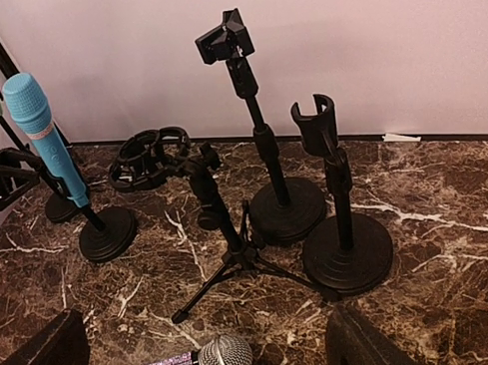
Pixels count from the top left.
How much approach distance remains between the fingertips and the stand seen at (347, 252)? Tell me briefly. 21.8 centimetres along the approach axis.
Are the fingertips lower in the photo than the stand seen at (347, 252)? Yes.
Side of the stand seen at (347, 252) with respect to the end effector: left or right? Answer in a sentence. For the stand seen at (347, 252), it's right.
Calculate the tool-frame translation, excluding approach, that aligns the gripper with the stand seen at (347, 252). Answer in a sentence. It's 16.2 centimetres right and 17.0 centimetres down.
